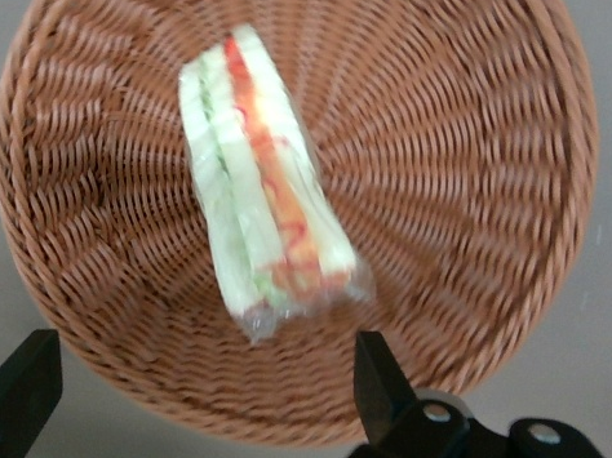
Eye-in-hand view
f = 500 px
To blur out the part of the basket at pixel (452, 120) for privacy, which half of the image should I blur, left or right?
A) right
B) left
A
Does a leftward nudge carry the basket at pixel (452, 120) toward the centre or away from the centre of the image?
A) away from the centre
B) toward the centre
B
